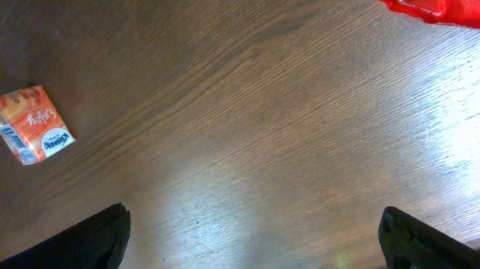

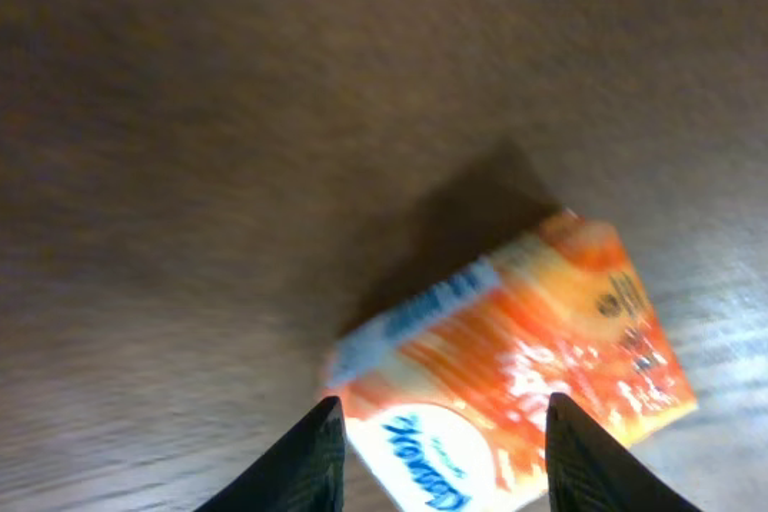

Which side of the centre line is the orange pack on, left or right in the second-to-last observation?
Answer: left
